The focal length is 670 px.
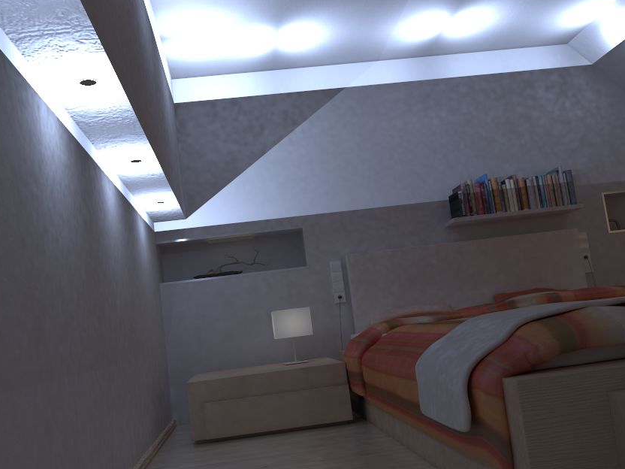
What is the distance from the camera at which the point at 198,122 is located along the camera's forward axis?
468 cm

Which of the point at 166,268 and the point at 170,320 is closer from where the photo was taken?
the point at 170,320

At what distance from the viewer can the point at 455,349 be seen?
199cm

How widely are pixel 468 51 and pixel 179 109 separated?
84.2 inches

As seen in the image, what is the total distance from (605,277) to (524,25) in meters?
1.86

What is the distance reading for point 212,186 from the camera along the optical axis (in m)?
4.62

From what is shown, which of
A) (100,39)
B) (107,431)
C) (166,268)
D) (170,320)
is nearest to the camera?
(100,39)

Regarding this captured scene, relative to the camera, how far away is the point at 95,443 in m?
2.14

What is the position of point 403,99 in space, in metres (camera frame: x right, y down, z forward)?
(0.65, -0.97, 4.86)

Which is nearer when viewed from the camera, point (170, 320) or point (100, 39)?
point (100, 39)

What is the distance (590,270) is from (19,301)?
4.20m

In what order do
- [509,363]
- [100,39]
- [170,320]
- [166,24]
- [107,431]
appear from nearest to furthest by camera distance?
[509,363] < [100,39] < [107,431] < [166,24] < [170,320]

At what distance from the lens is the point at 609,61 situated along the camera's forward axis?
490cm

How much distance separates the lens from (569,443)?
1551mm

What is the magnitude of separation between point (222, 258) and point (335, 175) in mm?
1019

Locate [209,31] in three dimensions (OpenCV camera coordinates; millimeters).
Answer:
(-625, -1232, 4060)

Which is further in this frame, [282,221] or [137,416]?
[282,221]

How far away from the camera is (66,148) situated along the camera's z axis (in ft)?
7.28

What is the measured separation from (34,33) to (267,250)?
10.7 ft

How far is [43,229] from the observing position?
1.83 meters

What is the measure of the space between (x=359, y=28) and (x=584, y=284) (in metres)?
2.33

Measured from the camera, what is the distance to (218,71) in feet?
15.3

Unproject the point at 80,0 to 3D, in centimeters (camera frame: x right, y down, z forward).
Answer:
(-56, -56, 158)
